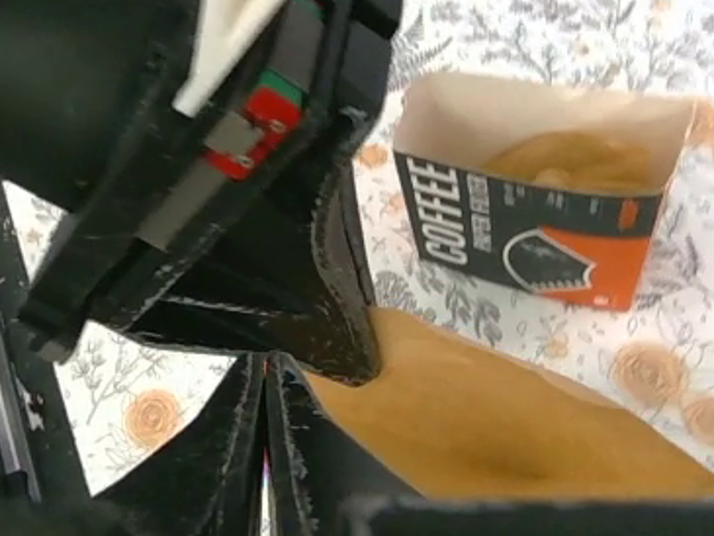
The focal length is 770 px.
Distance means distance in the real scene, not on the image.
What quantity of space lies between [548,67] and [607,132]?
190mm

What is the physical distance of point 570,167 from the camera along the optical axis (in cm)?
40.2

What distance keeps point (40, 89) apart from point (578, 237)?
32.5 centimetres

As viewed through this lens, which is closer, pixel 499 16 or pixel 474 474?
pixel 474 474

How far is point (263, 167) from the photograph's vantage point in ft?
0.419

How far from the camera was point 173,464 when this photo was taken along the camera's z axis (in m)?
0.088

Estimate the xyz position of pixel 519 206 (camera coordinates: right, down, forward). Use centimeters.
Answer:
(8.1, -3.1, 40.2)

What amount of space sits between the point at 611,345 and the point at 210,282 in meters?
0.341

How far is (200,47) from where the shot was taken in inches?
4.53

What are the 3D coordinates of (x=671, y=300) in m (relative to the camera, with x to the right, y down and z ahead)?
(0.185, 0.019, 0.477)

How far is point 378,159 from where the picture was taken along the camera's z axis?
22.00 inches

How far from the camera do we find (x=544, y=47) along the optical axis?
582 mm

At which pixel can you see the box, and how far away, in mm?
[536, 210], 400 mm

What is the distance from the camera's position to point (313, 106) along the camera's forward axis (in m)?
0.121

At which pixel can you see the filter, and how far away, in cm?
(517, 425), 20.2 cm

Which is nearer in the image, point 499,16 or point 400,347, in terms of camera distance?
point 400,347

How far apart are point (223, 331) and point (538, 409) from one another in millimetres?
84

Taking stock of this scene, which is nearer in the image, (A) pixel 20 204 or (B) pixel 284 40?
(B) pixel 284 40

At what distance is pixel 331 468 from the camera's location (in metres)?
0.089
